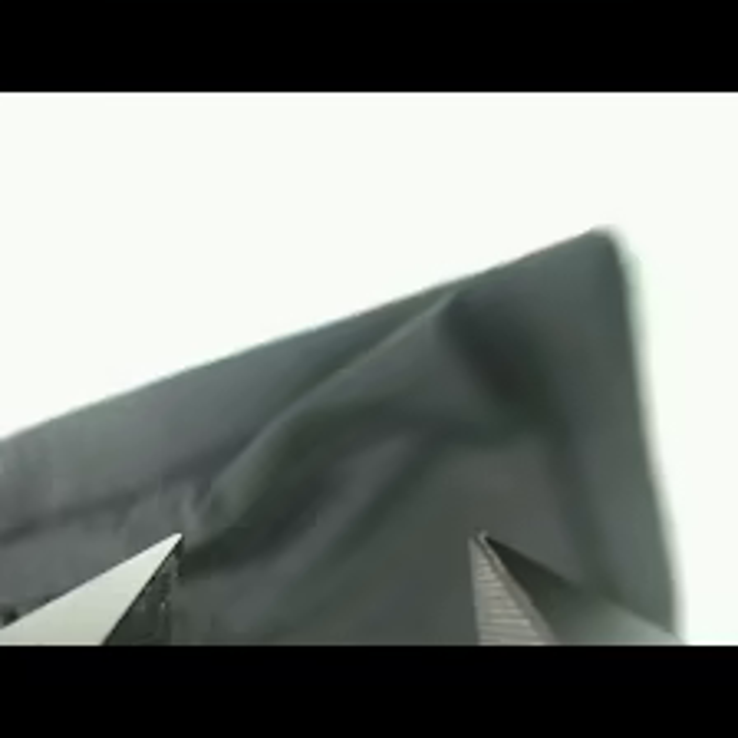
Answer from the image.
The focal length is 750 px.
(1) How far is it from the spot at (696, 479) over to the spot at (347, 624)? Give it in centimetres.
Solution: 13.6
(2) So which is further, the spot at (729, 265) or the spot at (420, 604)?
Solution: spot at (420, 604)
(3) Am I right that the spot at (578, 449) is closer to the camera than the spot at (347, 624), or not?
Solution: yes
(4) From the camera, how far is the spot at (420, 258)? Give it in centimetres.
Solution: 22.3
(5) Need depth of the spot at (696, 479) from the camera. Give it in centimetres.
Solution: 18.3
